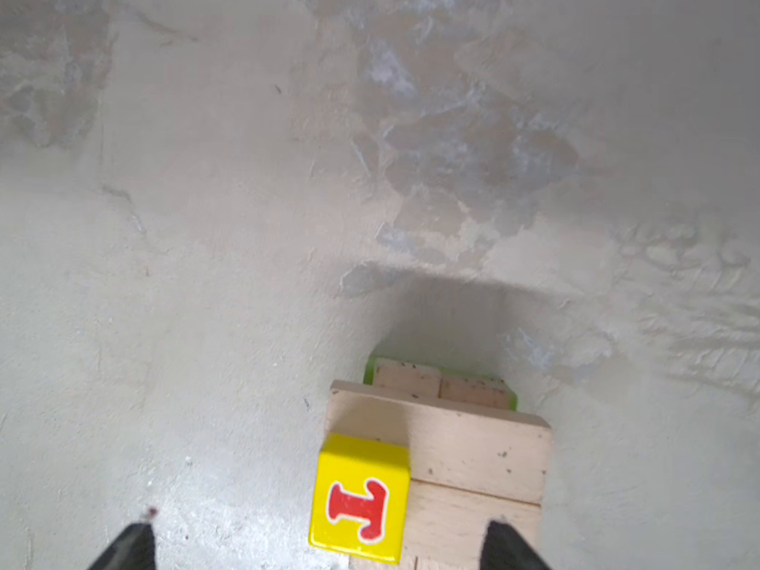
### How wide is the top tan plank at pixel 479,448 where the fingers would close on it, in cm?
2.6 centimeters.

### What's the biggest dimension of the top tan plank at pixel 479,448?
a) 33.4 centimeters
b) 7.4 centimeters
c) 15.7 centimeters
b

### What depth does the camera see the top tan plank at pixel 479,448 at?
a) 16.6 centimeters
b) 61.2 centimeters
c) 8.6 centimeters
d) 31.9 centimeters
a

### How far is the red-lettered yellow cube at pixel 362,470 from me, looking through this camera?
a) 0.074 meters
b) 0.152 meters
b

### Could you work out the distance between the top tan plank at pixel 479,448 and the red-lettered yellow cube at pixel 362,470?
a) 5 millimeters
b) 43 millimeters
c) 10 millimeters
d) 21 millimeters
b

